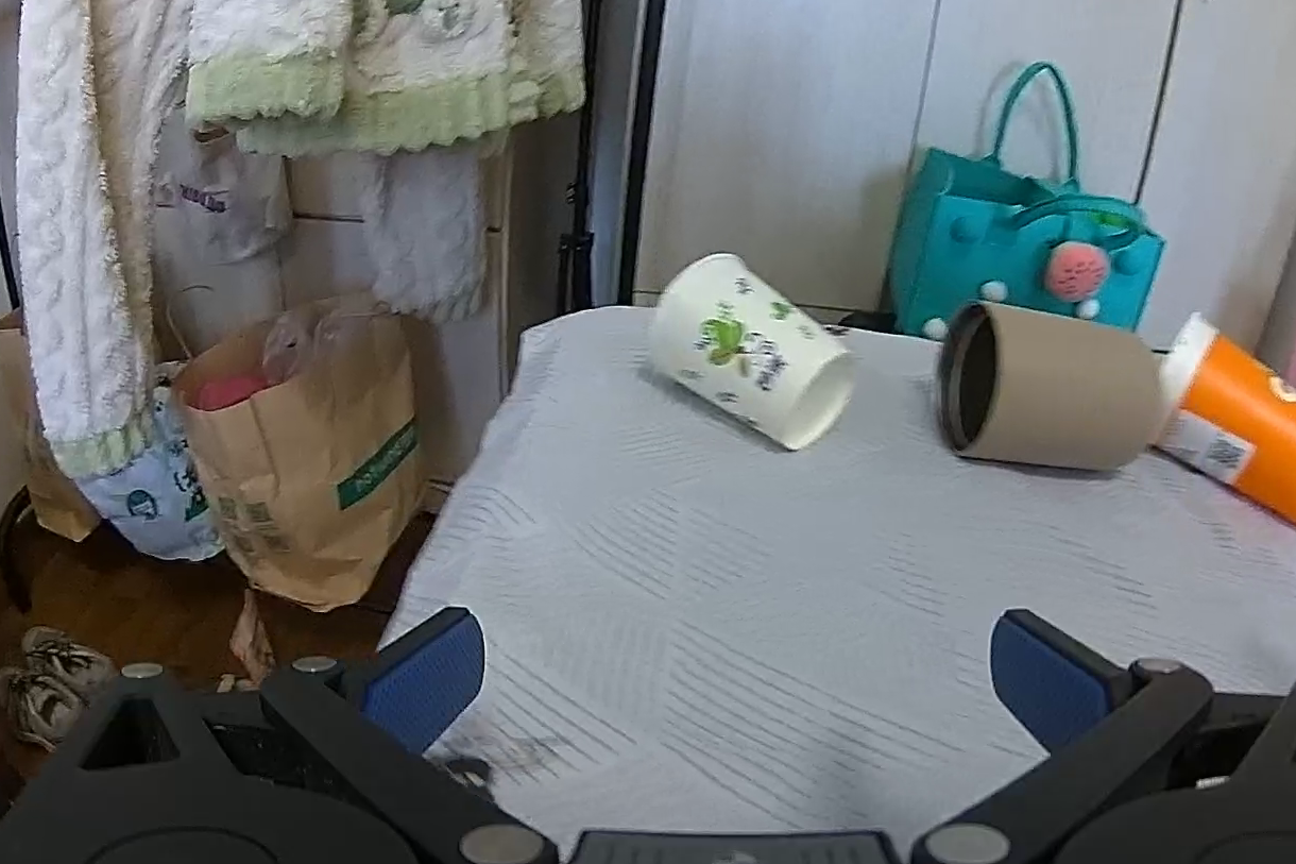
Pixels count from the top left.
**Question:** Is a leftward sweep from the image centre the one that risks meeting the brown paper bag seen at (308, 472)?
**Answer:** Yes.

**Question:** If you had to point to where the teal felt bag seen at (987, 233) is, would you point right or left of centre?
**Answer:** Right.

